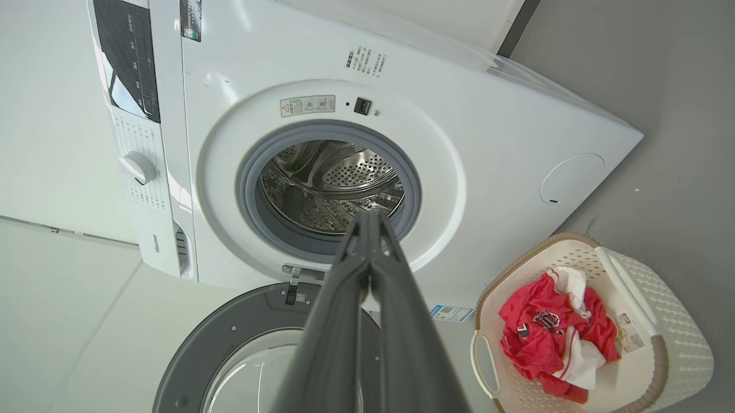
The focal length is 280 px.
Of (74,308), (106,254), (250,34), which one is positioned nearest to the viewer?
(250,34)

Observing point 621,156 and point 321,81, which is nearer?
point 321,81

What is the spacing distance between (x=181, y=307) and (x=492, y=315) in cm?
115.2

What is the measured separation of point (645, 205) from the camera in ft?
1.471

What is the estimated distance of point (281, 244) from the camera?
60.9cm

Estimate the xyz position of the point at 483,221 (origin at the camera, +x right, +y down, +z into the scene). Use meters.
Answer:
(0.231, 0.037, 0.547)

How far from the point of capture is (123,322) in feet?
3.379

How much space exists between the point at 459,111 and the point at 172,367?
66.4 centimetres

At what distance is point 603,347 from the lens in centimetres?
43.9

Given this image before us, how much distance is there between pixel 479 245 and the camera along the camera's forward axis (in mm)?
591

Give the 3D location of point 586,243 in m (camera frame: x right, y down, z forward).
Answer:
(0.308, 0.057, 0.383)

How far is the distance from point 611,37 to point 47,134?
166.5 centimetres

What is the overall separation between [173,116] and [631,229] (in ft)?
2.473

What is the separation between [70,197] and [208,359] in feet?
3.677

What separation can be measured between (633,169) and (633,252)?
145mm

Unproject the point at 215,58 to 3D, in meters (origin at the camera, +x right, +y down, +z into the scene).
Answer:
(-0.189, -0.185, 0.361)

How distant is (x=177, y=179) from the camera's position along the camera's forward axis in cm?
48.2

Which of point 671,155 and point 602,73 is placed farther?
point 602,73

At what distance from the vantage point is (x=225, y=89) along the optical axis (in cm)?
38.6

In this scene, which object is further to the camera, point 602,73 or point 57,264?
point 57,264

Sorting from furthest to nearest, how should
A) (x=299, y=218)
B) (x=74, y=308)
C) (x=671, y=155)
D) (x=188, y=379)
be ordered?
1. (x=74, y=308)
2. (x=299, y=218)
3. (x=188, y=379)
4. (x=671, y=155)

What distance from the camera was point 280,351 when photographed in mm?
552

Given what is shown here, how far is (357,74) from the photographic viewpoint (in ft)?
1.221
